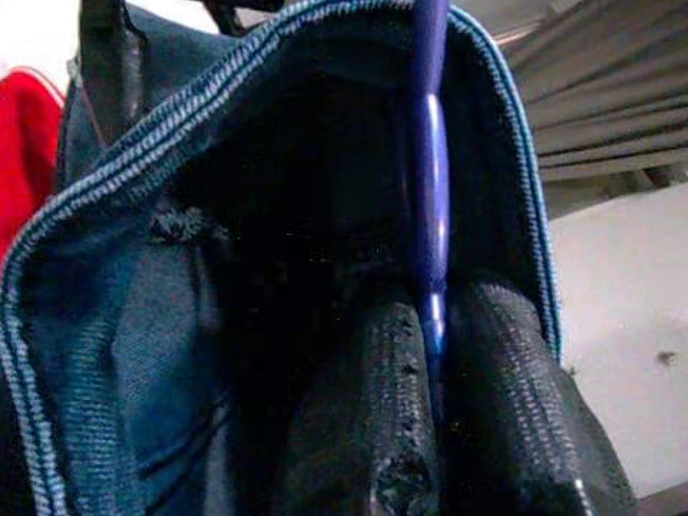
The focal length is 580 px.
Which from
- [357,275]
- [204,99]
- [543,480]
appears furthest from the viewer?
[357,275]

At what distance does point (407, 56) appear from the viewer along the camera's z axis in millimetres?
87

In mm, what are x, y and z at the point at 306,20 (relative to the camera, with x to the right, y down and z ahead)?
(-5, -34, 80)

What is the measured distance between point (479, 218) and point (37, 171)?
33.9 cm

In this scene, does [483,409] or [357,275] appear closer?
[483,409]

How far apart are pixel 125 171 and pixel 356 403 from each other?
1.58 inches

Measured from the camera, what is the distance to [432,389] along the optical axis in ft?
0.239

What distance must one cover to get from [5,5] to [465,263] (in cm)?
42.1

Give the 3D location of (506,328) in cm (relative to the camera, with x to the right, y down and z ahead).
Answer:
(2.0, 0.9, 7.0)

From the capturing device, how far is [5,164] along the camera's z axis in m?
0.328

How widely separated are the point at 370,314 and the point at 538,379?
0.022m

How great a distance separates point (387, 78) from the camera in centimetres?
9.1

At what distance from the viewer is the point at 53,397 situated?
0.077 metres

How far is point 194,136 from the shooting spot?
0.076 metres

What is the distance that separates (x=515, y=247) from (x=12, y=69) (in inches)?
15.26

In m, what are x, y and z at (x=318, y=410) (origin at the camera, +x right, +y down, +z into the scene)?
(-0.003, 0.017, 0.064)

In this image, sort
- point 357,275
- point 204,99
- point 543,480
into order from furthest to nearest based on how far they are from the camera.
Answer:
point 357,275 → point 204,99 → point 543,480

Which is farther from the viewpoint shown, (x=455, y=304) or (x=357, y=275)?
(x=357, y=275)

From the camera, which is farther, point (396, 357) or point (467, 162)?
point (467, 162)

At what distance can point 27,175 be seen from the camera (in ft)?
1.135

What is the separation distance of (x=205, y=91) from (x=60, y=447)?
49mm

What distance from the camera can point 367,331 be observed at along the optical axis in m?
0.070

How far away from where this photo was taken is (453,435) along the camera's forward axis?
6.6 cm
